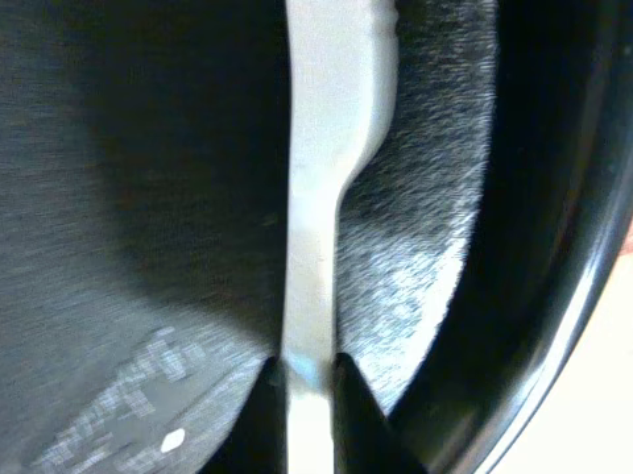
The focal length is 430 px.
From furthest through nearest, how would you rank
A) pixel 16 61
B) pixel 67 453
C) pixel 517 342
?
pixel 67 453 > pixel 517 342 > pixel 16 61

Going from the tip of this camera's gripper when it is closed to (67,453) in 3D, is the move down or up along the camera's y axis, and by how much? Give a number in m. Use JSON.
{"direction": "down", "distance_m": 0.027}

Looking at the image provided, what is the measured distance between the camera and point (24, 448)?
119mm

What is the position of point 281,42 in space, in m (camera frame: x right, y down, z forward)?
(-0.006, -0.034, 0.074)

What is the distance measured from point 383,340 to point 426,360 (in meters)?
0.012

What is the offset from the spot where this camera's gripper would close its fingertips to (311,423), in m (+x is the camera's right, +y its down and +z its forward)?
(0.000, 0.010, 0.006)

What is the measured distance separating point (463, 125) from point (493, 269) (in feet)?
0.101

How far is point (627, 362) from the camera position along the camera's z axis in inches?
4.07

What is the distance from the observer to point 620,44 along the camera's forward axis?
0.070 meters

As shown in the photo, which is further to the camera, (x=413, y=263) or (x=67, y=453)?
(x=67, y=453)

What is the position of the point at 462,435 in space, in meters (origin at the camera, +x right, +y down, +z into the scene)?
(0.034, 0.047, 0.101)

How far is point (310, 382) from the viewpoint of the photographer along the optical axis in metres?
0.100

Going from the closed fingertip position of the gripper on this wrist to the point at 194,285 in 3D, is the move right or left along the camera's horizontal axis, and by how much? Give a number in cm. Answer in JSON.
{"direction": "left", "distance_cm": 2.5}

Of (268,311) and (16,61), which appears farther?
(268,311)

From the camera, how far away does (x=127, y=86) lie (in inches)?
2.97

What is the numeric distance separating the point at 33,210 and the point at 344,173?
63mm

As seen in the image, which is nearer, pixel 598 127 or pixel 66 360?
pixel 598 127

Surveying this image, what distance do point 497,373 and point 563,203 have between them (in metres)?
0.040

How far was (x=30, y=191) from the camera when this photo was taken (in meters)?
0.083

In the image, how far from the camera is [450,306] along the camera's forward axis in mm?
95

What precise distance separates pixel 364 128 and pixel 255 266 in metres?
0.036

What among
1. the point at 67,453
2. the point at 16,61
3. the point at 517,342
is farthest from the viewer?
the point at 67,453

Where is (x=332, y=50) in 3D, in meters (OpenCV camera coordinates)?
(0.003, -0.033, 0.075)

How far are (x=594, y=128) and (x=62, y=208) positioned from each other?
10.2 cm

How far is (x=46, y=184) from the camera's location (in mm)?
83

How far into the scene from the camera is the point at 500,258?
0.089 meters

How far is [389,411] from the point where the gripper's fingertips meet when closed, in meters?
0.024
